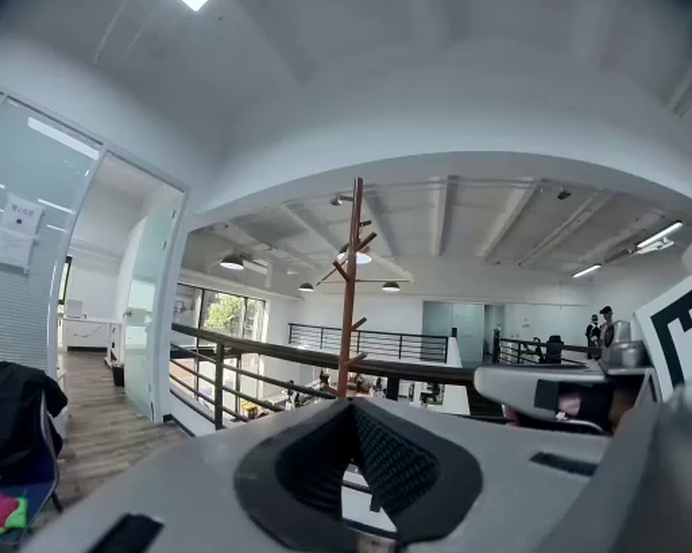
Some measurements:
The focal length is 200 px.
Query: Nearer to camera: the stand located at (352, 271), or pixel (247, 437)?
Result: pixel (247, 437)
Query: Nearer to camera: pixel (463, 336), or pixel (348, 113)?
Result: pixel (348, 113)
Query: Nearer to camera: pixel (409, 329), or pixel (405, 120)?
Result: pixel (405, 120)
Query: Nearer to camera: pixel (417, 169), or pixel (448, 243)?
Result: pixel (417, 169)
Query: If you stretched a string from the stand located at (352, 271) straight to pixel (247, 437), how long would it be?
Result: 0.67 m
